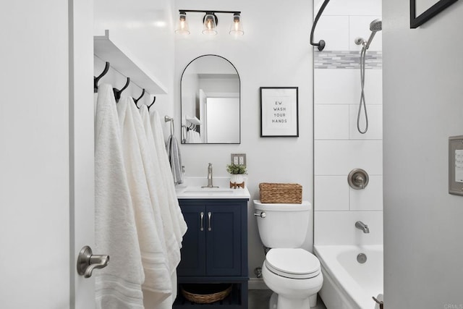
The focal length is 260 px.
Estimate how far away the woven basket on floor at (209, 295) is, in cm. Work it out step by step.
Edge pixels: (181, 291), (231, 290)
Actual size ≈ 35.7 cm
Apparent size = √((231 - 181)² + (291 - 290)²) = 50 px
Distance = focal length × actual size / apparent size = 260 × 35.7 / 50 = 185.6 cm
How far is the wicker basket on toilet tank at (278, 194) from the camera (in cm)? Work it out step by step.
Edge pixels: (259, 192), (302, 193)
Actual size ≈ 35.4 cm
Apparent size = √((302 - 259)² + (193 - 192)²) = 43 px
Distance = focal length × actual size / apparent size = 260 × 35.4 / 43 = 214.0 cm
